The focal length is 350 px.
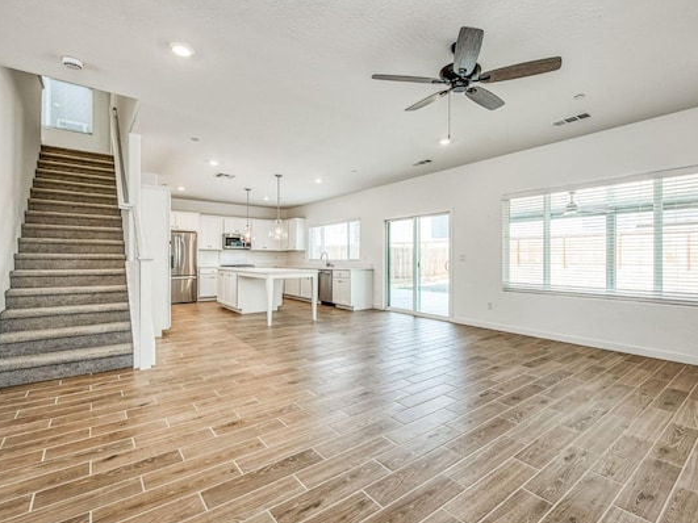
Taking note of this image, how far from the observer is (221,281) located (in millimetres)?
8135

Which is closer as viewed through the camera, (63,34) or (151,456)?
(151,456)

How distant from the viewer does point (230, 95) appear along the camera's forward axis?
350cm

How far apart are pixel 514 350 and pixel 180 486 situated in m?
3.76

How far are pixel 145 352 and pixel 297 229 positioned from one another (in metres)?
6.84

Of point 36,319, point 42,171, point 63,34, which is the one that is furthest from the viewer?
point 42,171

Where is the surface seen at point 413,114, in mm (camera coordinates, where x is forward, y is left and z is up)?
(3780, -730, 1635)

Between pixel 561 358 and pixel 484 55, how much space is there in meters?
3.31

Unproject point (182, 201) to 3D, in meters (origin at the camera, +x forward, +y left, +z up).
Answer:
(9.74, 4.50, 1.64)

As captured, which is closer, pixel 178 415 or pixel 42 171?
pixel 178 415

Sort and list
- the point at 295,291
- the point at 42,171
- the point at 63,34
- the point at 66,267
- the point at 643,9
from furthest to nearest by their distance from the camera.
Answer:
1. the point at 295,291
2. the point at 42,171
3. the point at 66,267
4. the point at 63,34
5. the point at 643,9

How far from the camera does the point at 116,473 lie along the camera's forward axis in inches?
76.3

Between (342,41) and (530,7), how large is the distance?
1.27m

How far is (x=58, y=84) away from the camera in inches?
277

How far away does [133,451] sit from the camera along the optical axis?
84.8 inches

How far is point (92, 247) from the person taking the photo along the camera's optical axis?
475cm

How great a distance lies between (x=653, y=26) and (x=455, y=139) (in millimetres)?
2446

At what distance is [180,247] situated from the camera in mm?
8618

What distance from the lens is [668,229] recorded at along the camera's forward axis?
3.73 metres

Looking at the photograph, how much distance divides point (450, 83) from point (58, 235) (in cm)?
501

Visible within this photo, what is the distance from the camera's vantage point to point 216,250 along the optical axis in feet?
32.2

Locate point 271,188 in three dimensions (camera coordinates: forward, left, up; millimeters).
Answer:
(8072, 1750, 1686)

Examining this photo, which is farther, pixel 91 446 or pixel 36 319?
pixel 36 319
